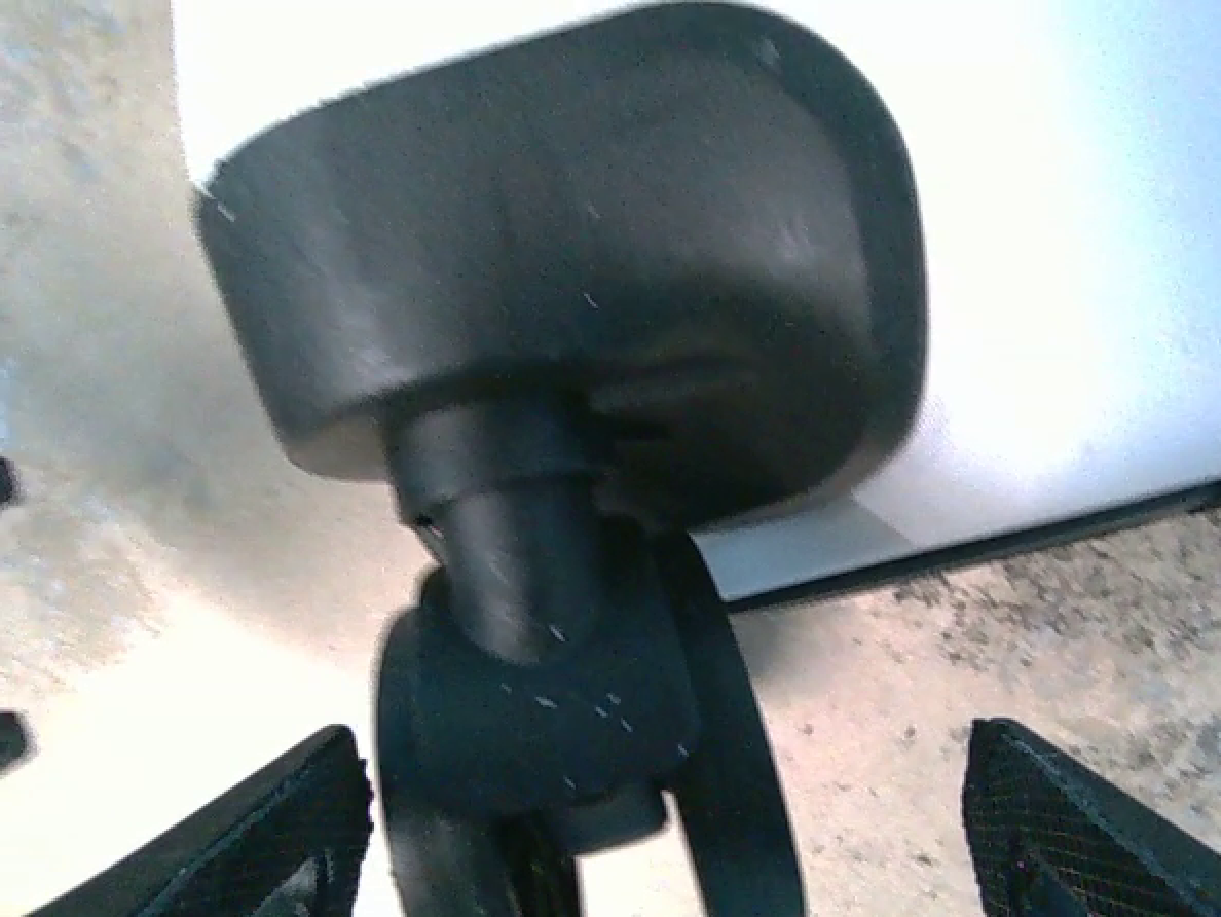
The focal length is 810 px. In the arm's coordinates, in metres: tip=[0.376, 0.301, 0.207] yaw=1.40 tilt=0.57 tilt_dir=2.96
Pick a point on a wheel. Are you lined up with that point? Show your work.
Wheel: at (486, 889)
Spot straight below the gripper: (666, 763)
Offset right in the image ≈ -0.021 m
Offset up in the image ≈ -0.015 m
Image right, in the arm's axes = (cos(yaw), sin(yaw)) = (cos(1.40), sin(1.40)) = (0.170, 0.985)
Image up, in the arm's axes = (-sin(yaw), cos(yaw)) = (-0.985, 0.170)
Move = offset right × image right + offset up × image up = -0.021 × (0.170, 0.985) + (-0.015) × (-0.985, 0.170) = (0.011, -0.023) m
Target = tip + move = (0.376, 0.301) + (0.011, -0.023) = (0.387, 0.278) m
Length of the move = √(0.011² + (-0.023)²) = 0.025 m
Lined up (within 0.02 m)? 0.025 ≥ 0.02, so no
